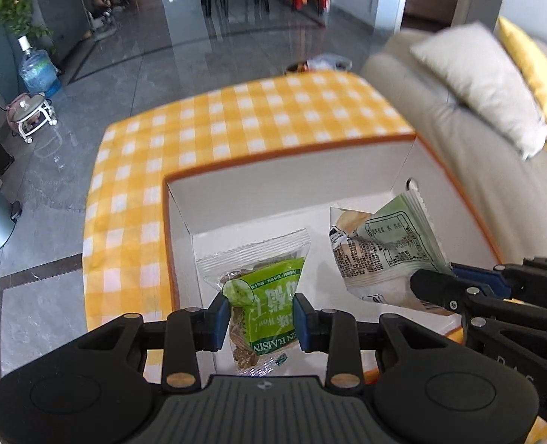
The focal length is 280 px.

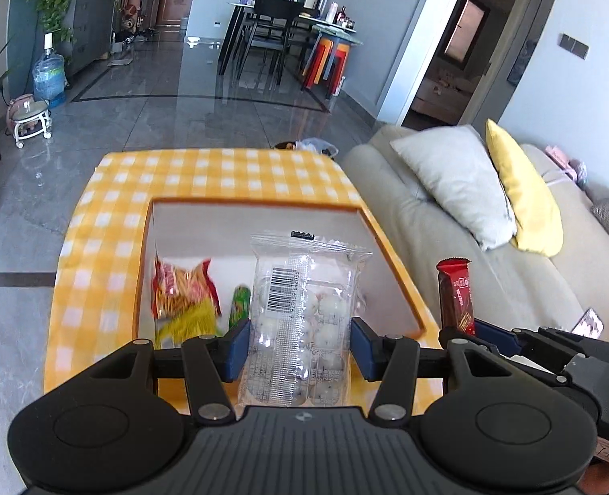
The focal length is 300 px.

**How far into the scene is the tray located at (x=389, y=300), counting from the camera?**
37 cm

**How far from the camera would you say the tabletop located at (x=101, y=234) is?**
40 cm

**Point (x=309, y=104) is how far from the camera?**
237 cm

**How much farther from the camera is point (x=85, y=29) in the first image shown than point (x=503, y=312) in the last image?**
152 cm

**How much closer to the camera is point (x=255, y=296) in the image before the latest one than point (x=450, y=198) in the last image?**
58 cm

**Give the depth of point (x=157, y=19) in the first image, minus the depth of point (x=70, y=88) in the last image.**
56 cm

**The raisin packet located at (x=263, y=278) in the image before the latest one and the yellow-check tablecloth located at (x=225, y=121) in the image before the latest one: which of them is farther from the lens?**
the yellow-check tablecloth

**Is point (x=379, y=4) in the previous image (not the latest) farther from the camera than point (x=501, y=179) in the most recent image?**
yes

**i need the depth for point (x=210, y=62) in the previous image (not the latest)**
148 cm

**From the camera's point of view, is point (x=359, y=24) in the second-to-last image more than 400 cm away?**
no

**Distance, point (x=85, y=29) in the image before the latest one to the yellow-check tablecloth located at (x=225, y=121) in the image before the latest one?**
330 cm

